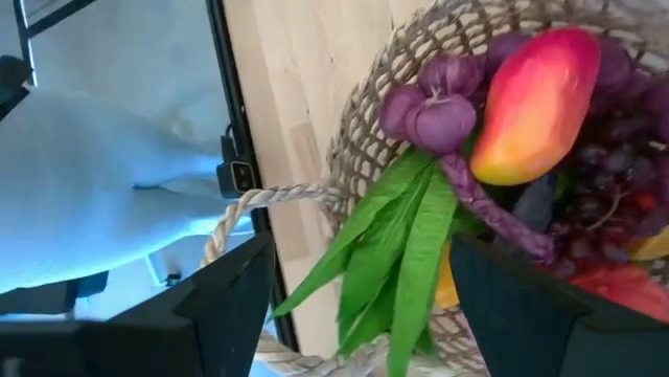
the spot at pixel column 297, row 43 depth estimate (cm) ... 47.3
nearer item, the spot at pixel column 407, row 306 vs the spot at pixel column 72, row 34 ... spot at pixel column 407, row 306
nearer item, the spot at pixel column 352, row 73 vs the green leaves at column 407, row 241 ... green leaves at column 407, row 241
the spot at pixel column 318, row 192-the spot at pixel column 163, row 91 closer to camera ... spot at pixel column 318, row 192
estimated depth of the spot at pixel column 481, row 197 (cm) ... 24.9
